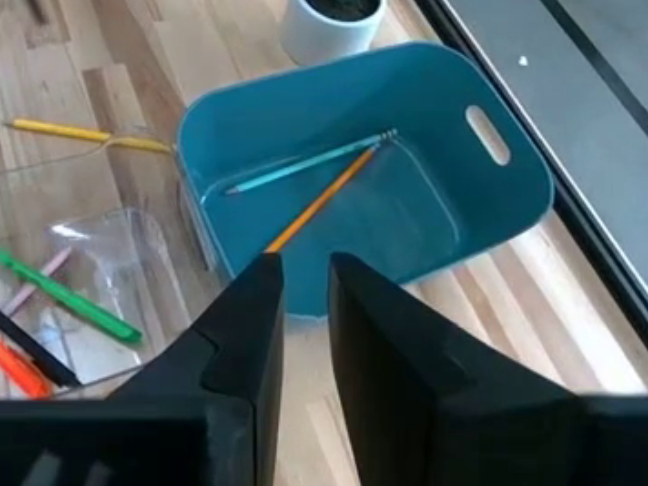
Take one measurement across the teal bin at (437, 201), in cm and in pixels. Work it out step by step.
Physical size ≈ 21.0 cm
Opposite edges: (321, 65), (406, 282)
Size in pixels = √((406 - 321)² + (282 - 65)²) = 233 px
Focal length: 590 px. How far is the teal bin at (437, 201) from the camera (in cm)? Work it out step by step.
Depth = focal length · physical size / size in pixels = 590 · 21.0 / 233 = 53.2 cm
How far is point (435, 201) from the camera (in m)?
0.579
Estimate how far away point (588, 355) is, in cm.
52.5
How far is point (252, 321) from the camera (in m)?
0.076
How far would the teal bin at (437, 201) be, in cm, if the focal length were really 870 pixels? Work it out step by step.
Depth = focal length · physical size / size in pixels = 870 · 21.0 / 233 = 78.4 cm
